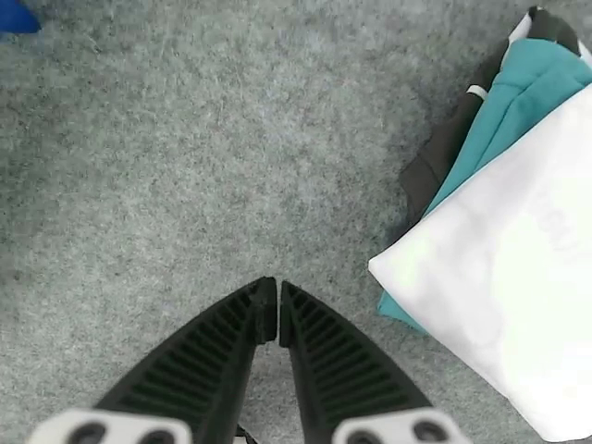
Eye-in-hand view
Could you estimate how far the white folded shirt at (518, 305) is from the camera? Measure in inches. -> About 8.7 in.
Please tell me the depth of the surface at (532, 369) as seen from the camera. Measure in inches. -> About 8.7 in.
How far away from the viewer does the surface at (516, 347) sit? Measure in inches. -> About 8.7 in.
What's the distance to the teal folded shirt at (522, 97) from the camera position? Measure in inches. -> About 8.3 in.
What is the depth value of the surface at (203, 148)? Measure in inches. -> About 9.6 in.
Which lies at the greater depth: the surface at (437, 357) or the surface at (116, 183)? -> The surface at (437, 357).
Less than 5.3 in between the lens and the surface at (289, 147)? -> No.
